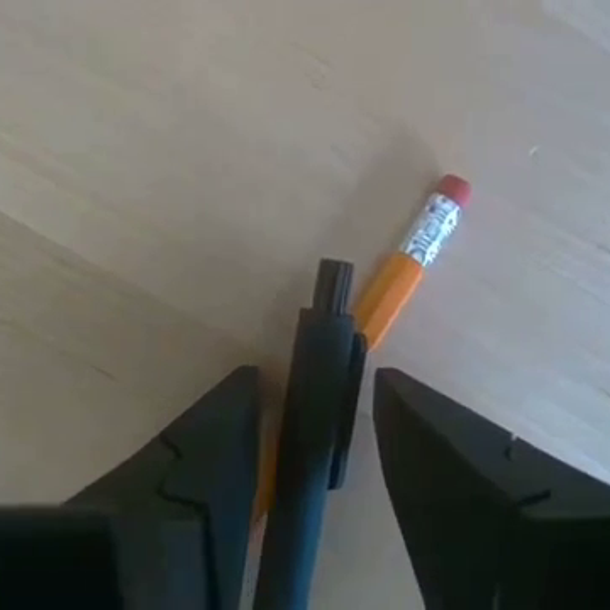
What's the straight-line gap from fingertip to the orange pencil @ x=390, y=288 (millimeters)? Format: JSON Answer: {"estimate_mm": 26}
